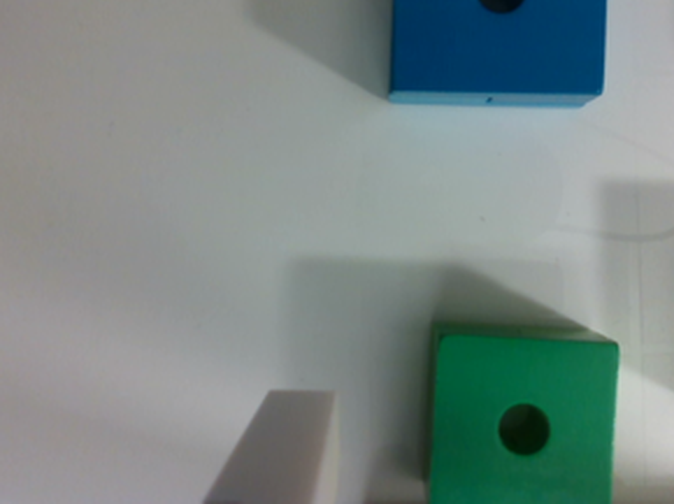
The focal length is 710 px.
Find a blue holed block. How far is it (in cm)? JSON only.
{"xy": [500, 24], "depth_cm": 23.7}
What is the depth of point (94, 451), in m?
0.266
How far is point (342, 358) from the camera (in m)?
0.266
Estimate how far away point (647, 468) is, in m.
0.267
